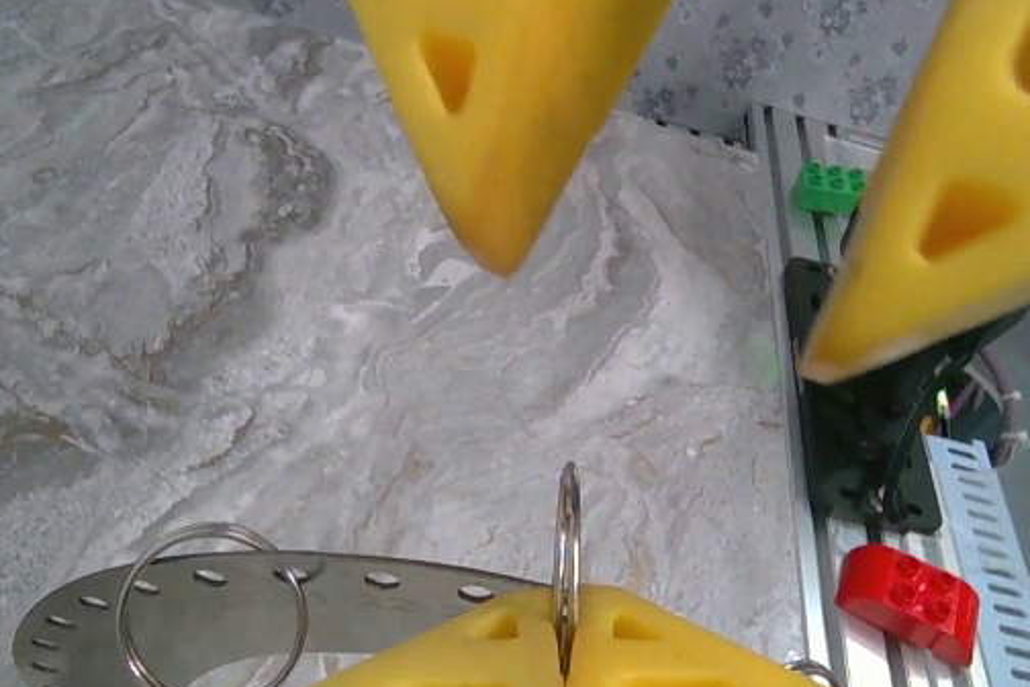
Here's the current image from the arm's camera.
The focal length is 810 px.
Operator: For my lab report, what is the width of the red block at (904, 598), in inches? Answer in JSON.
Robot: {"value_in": 1.5}
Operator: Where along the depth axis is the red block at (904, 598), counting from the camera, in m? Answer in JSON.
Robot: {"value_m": 0.362}
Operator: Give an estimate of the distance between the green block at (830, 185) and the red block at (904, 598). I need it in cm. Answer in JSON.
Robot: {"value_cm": 33.2}
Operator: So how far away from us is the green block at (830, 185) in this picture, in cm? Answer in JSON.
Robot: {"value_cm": 59.5}
